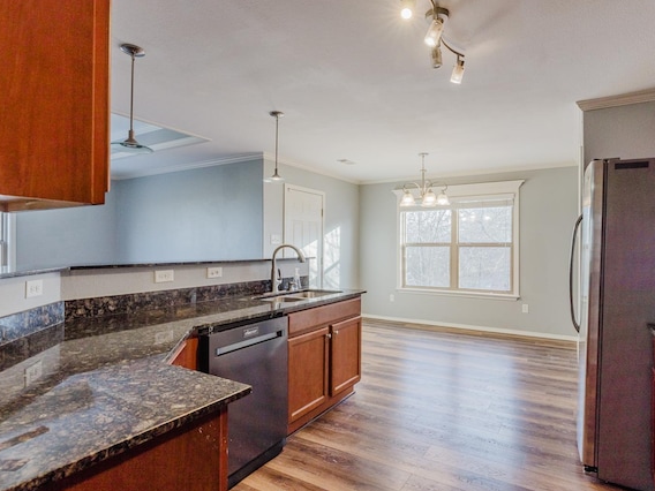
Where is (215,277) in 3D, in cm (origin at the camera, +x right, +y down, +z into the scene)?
(-81, 23, 278)

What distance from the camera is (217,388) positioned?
1067mm

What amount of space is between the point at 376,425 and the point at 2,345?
7.12 feet

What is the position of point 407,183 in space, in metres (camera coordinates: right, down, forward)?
(1.29, -0.99, 6.11)

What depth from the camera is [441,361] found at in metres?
4.09

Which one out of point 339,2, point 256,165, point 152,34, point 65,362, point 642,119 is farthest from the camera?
point 256,165

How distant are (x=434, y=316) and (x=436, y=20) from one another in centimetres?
493

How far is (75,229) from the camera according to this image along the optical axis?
6090 mm

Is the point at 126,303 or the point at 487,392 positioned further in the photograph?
the point at 487,392

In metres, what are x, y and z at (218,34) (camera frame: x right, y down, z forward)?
(-0.59, -1.15, 2.12)

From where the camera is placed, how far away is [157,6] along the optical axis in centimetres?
189

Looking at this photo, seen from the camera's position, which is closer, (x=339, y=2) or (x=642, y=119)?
(x=339, y=2)

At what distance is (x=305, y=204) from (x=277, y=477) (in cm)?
379

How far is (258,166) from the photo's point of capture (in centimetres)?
477

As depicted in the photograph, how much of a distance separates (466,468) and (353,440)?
710mm

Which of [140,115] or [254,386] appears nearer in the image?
[254,386]

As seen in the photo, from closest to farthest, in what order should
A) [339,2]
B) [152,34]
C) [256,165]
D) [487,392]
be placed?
[339,2]
[152,34]
[487,392]
[256,165]

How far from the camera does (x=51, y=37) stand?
2.75 feet

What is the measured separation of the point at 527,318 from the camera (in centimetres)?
522

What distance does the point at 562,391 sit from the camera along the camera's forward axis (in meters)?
3.24

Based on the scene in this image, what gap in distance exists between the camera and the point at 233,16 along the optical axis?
1963 millimetres

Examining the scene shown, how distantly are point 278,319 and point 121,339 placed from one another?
2.94 ft

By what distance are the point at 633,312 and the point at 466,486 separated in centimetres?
126
